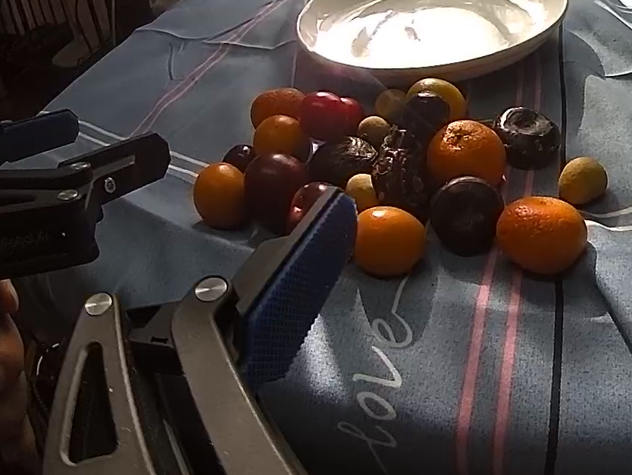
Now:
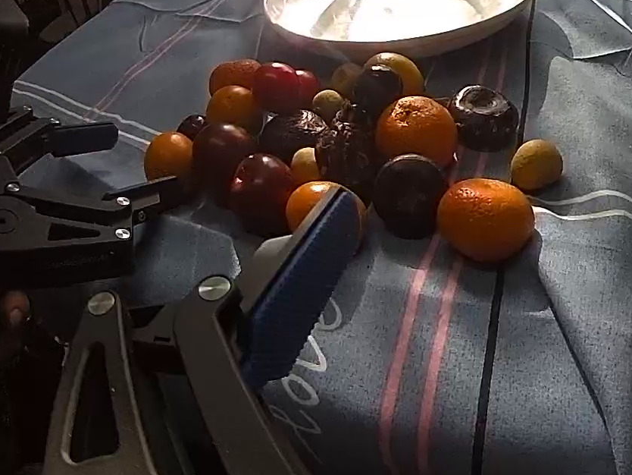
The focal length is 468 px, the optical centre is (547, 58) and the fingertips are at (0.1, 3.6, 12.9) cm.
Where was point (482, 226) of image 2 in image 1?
[541, 241]
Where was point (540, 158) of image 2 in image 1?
[587, 175]
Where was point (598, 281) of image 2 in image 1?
out of view
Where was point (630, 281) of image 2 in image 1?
out of view
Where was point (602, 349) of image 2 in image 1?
out of view
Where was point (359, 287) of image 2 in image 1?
[426, 304]
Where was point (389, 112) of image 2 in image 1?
[440, 137]
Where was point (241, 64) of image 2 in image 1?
[283, 93]
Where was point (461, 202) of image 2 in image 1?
[520, 220]
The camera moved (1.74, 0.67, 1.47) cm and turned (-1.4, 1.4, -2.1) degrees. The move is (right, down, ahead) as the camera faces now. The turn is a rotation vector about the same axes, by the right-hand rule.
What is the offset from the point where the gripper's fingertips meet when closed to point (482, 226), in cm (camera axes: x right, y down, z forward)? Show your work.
Same point in image 1: (541, 241)
Lens distortion: too large to triangulate
Depth by eye ≈ 18.7 cm
Right of the camera ≈ -2.7 cm
Down from the camera ≈ 7.1 cm
Offset = (right, down, depth) − fingertips = (-2.7, 7.1, 18.7) − (0.1, 3.6, 12.9) = (-2.8, 3.5, 5.8) cm
Between the fingers? no
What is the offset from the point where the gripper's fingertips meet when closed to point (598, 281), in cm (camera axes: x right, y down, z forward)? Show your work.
Same point in image 1: out of view, so can't triangulate
Depth by eye ≈ 17.5 cm
Right of the camera ≈ 2.1 cm
Down from the camera ≈ 9.1 cm
Offset = (right, down, depth) − fingertips = (2.1, 9.1, 17.5) − (0.1, 3.6, 12.9) = (2.0, 5.5, 4.6) cm
Between the fingers? no
